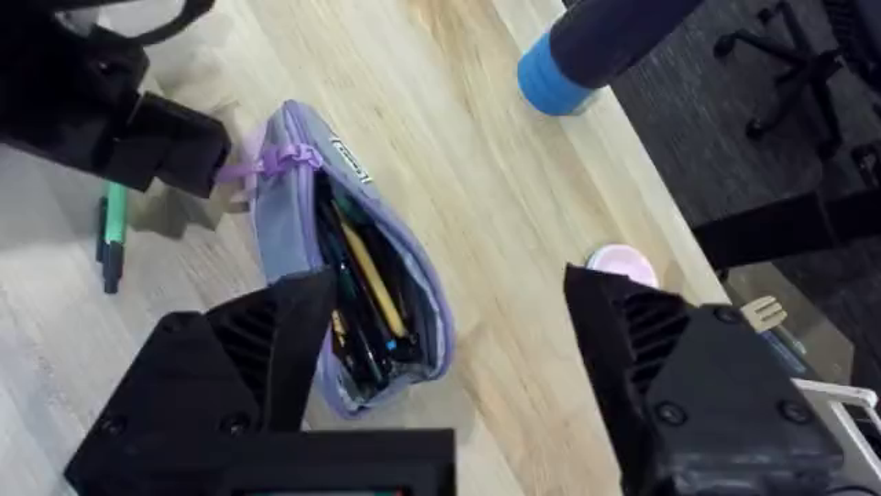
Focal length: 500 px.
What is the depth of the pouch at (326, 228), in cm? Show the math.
Actual size: about 20.2 cm
Edge pixels: (271, 119), (407, 385)
Apparent size = sqrt((407 - 271)^2 + (385 - 119)^2) = 299 px
Distance from the camera = focal length * actual size / apparent size = 500 * 20.2 / 299 = 33.8 cm
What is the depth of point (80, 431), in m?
0.309
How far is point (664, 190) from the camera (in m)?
0.544
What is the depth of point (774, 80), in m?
2.114
